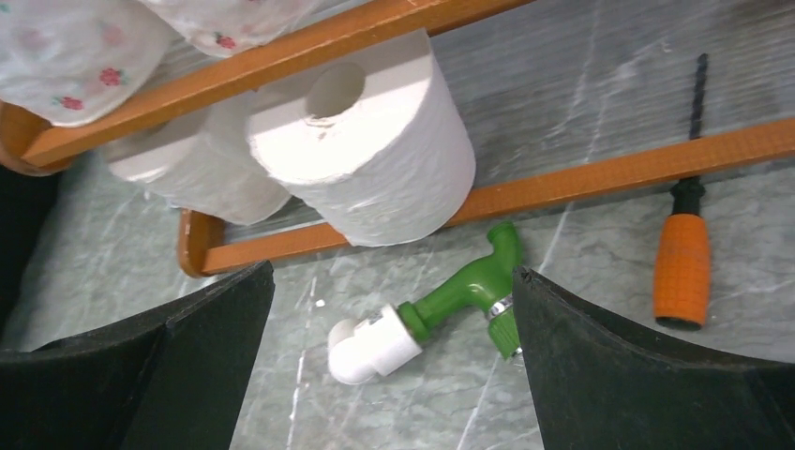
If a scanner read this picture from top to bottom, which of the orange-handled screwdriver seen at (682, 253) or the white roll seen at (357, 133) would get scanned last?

the orange-handled screwdriver

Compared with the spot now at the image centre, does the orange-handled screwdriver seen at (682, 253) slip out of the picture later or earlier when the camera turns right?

later

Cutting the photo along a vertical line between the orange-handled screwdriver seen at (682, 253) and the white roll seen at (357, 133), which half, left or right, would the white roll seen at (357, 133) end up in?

left

